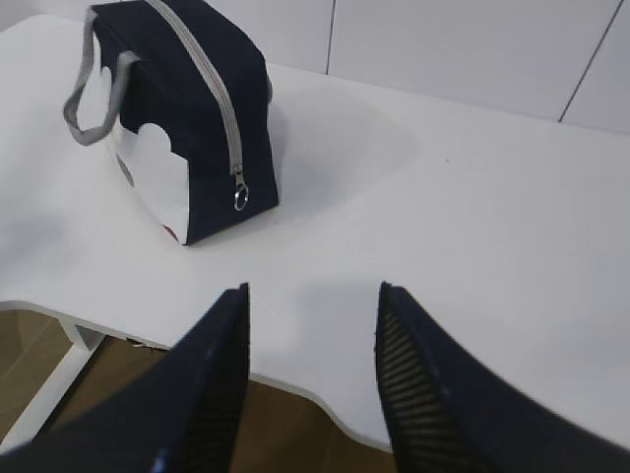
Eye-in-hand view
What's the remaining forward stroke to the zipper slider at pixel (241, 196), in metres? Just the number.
0.405
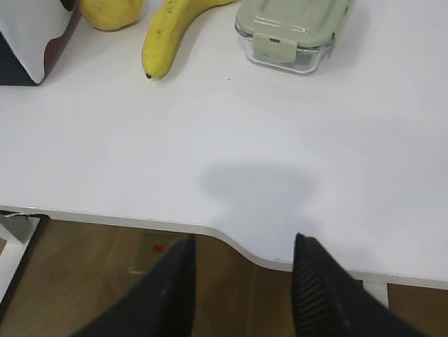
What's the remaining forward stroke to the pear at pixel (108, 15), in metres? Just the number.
0.398
